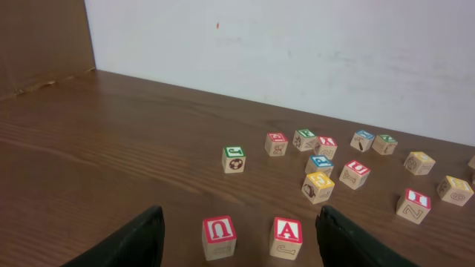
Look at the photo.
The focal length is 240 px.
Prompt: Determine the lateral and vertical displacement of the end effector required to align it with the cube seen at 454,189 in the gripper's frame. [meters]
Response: 0.333 meters to the right, 0.167 meters down

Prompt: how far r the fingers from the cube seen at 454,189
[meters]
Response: 0.434 meters

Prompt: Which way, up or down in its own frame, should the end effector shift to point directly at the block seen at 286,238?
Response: Down

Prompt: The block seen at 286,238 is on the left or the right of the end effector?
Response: Right

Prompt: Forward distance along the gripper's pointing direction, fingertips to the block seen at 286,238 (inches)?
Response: 4.2 inches

